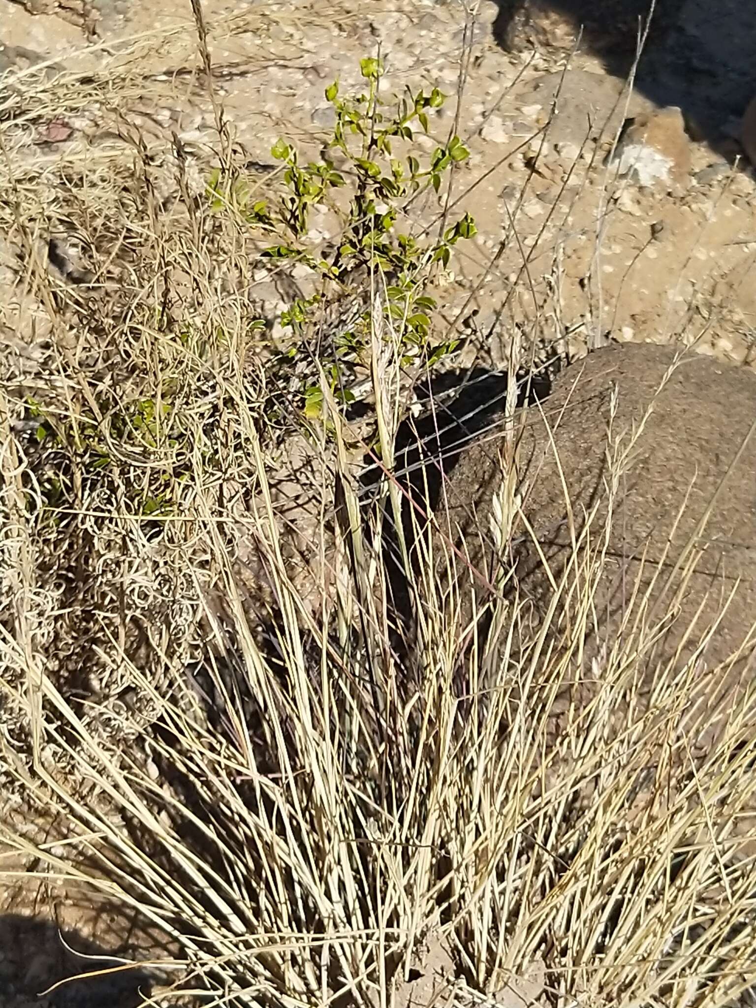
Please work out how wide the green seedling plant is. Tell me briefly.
Looks like 0.147m.

